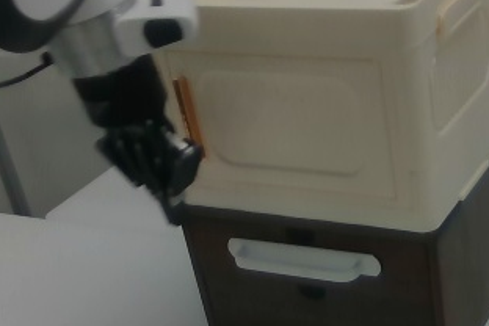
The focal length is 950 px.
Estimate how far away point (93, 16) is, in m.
0.790
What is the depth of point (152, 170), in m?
0.899
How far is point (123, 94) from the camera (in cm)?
83.7
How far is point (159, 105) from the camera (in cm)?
86.3
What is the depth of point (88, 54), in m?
0.803
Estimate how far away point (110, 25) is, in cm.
79.7
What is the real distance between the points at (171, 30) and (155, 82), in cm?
6.0
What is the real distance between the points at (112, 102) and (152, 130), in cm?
4.5
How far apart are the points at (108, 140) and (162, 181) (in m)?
0.074
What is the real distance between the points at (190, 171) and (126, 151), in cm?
6.4
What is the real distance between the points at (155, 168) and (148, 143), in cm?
2.8
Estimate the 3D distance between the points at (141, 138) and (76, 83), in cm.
7.5
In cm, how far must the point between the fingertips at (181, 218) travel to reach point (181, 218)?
1.6
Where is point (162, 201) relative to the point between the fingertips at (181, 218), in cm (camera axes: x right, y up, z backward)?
-1.4, 1.5, 2.3
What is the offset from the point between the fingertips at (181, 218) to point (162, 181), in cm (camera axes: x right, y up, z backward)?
-0.9, 3.1, 5.0
